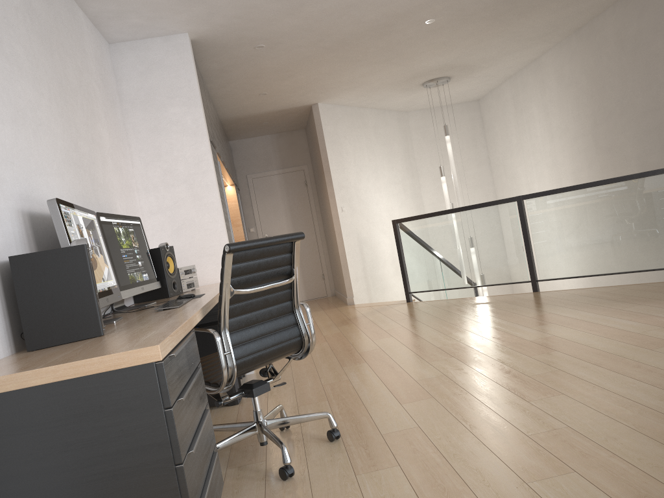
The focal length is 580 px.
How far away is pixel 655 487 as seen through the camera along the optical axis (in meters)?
1.77

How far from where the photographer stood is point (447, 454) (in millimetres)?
2303

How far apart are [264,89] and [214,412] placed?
401 cm

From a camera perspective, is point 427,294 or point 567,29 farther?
point 427,294

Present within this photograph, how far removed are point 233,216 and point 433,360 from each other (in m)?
4.60

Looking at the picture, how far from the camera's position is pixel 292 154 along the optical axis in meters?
9.11

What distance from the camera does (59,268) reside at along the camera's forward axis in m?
1.97

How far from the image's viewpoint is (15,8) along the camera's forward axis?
8.51 feet

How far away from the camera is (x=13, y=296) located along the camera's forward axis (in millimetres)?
2043

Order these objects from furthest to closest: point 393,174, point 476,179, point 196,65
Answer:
point 476,179 → point 393,174 → point 196,65

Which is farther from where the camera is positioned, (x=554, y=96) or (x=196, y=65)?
(x=554, y=96)

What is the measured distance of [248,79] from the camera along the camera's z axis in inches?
235

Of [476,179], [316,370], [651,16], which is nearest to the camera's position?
[316,370]

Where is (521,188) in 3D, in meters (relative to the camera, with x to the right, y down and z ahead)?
(2.79, -0.90, 8.50)

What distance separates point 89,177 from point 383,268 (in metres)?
5.45

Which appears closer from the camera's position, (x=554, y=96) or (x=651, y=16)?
(x=651, y=16)

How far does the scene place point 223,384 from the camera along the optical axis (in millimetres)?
2317

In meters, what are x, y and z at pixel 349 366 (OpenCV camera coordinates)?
(0.13, 0.85, 4.15)

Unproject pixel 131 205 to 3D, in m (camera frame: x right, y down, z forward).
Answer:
(-1.44, -0.31, 4.13)

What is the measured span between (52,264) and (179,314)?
52cm

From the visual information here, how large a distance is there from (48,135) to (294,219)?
6448 mm

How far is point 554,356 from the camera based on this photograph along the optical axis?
11.2 feet

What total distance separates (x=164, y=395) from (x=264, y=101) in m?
5.89
